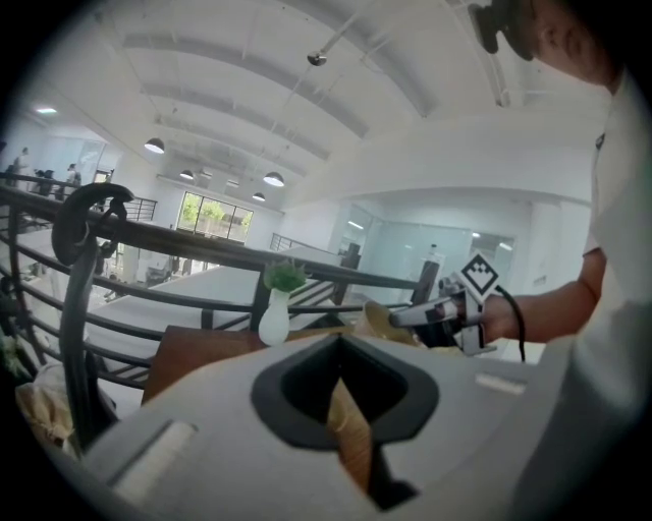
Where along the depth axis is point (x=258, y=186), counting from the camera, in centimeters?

About 594.0 cm.

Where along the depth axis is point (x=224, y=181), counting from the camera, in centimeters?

About 481.9 cm.

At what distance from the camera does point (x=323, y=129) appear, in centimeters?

About 302.5 cm.

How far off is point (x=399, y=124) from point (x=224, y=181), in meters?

About 6.055 m.

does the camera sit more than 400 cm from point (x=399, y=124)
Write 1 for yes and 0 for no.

0

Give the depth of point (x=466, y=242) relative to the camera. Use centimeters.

About 275.0 cm.

